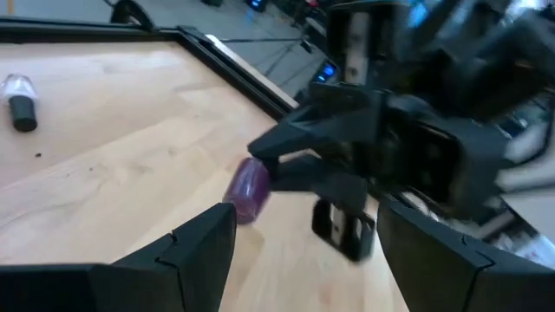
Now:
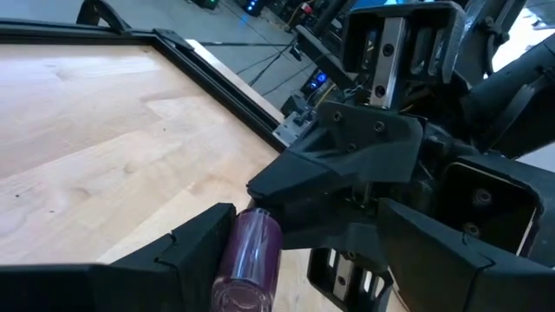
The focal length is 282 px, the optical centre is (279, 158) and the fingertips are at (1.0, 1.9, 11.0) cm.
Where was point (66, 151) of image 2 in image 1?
[121, 133]
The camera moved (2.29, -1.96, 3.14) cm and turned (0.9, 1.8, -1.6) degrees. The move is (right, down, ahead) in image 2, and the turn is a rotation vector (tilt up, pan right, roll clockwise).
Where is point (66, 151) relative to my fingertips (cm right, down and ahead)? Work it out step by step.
In image 1: (121, 133)
Lens distortion: small
With the camera's turn undone = (121, 133) rotated by (-0.9, -1.8, 1.6) degrees = (110, 132)
Parallax in x = 110 - 66 = 44 px
Pixels from centre = 110 - 279 = -169 px
Depth = (focal length * move right - pixels from centre * move ahead) / parallax = (282 * 2.29 - (-169) * 3.14) / 44 = (645.78 - (-530.66)) / 44 = 1176.44 / 44 = 26.7 cm
Right of the camera: about -20.5 cm
Down from the camera: about -0.7 cm
Offset = (right, down, depth) - fingertips = (-20.5, -0.7, 26.7) - (1.0, 1.9, 11.0) = (-21.5, -2.6, 15.7) cm
Would the fingertips close on that exact spot? no
